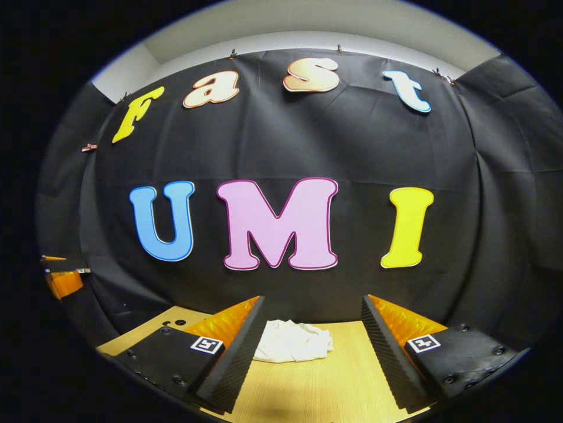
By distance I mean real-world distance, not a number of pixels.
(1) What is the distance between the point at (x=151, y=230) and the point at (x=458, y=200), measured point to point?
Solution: about 1.171 m
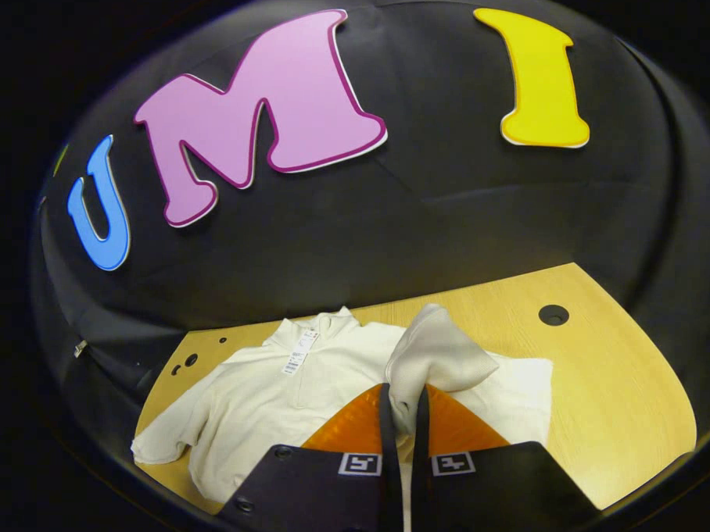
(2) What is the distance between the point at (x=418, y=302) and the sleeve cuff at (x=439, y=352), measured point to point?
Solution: about 0.334 m
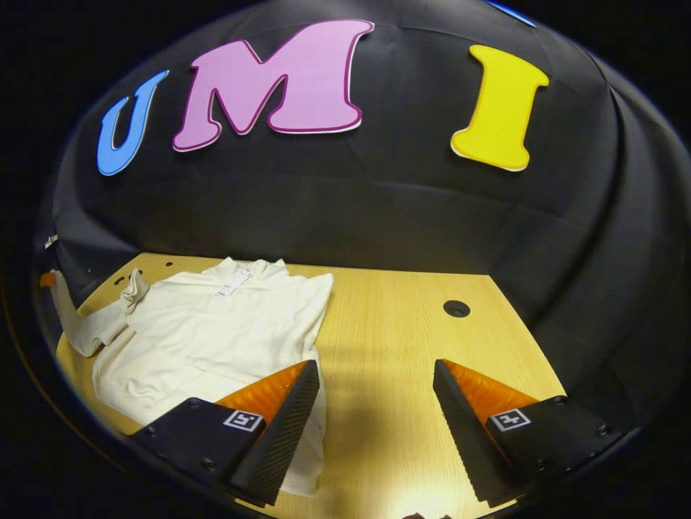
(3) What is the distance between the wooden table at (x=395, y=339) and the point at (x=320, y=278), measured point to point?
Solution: about 0.170 m
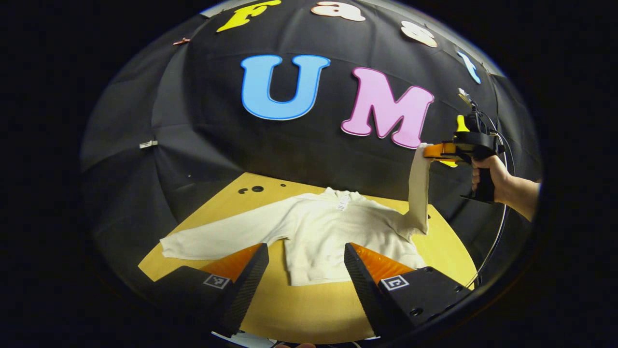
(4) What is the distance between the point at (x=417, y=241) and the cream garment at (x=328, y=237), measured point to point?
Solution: about 0.355 m
